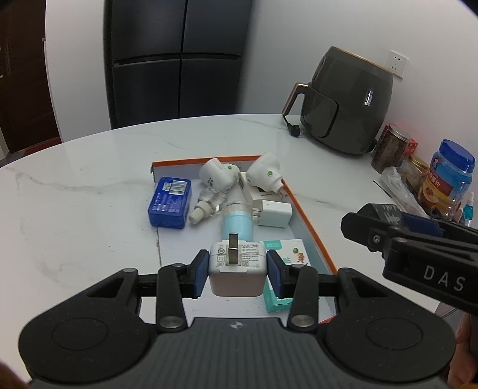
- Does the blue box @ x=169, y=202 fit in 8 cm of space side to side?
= Yes.
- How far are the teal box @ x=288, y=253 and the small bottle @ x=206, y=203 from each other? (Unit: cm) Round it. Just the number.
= 15
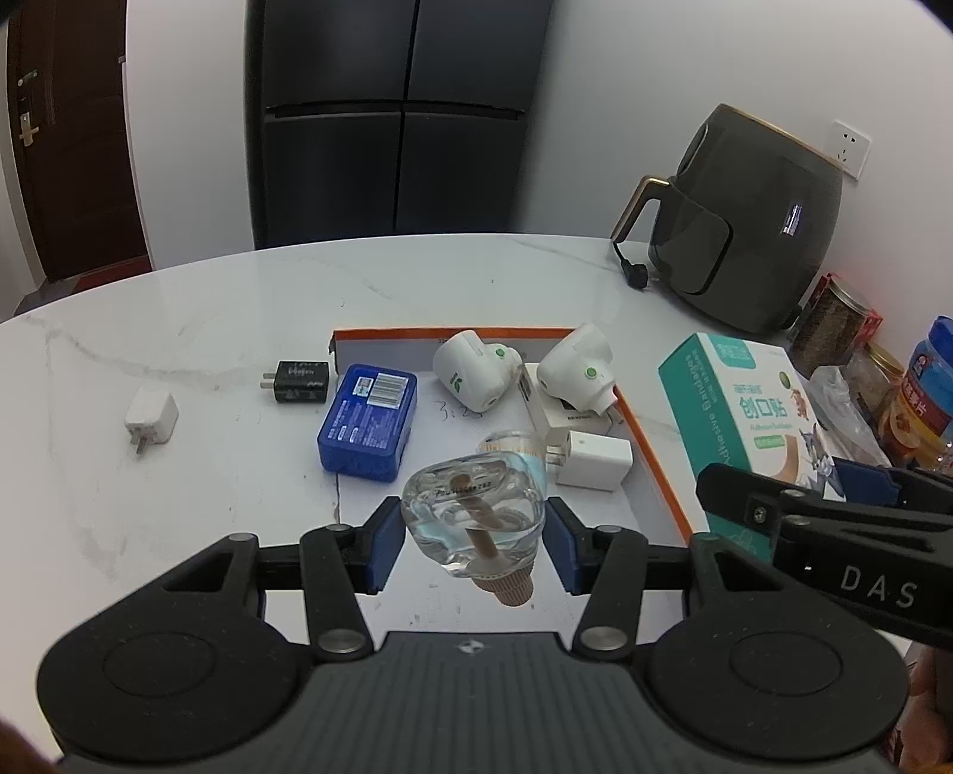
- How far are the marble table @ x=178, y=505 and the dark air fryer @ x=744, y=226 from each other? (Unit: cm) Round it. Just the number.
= 66
